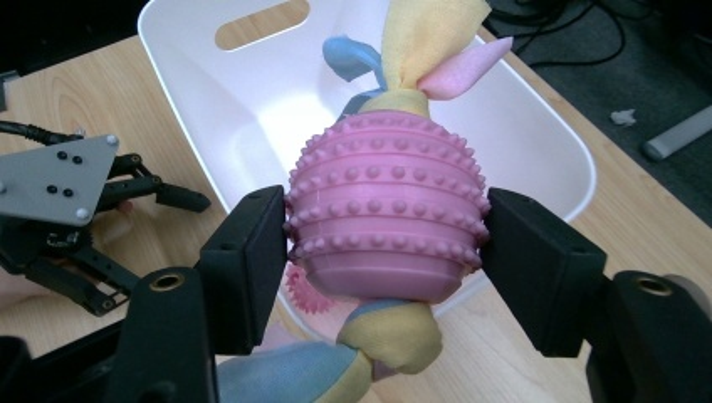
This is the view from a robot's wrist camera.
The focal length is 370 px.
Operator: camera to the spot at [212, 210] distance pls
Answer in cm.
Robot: Around 33.1cm
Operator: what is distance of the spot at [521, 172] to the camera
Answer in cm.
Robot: Around 24.0cm
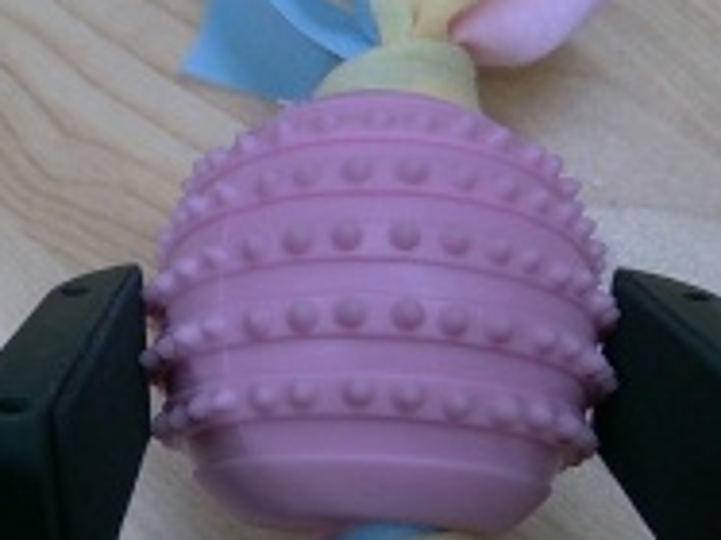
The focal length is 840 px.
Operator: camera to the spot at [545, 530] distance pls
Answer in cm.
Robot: Around 13.5cm
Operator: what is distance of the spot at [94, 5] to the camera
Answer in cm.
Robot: Around 15.8cm
